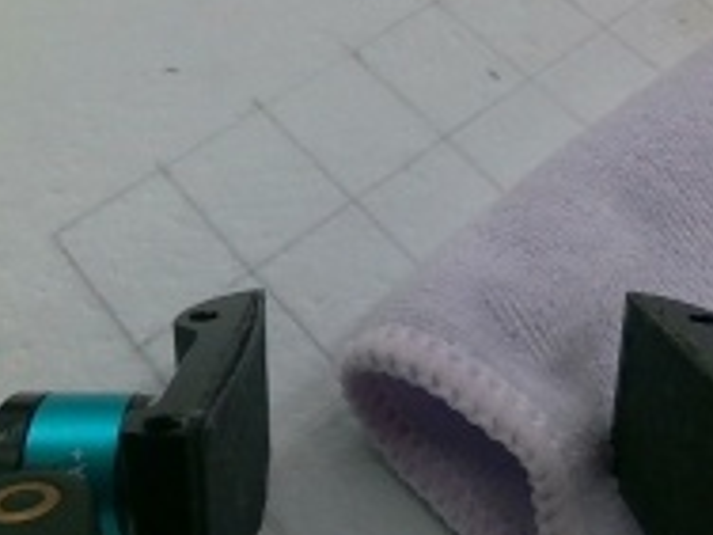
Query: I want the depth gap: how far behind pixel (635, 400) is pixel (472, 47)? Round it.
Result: about 6 centimeters
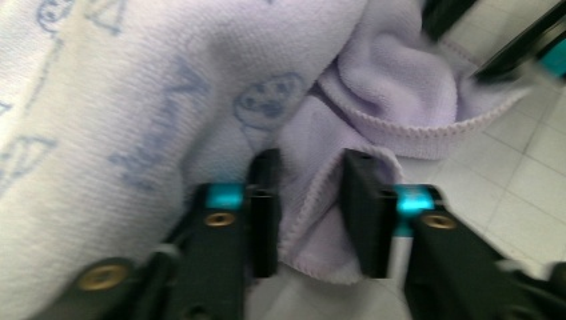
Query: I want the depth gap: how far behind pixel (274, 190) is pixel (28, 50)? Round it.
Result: about 2 centimeters
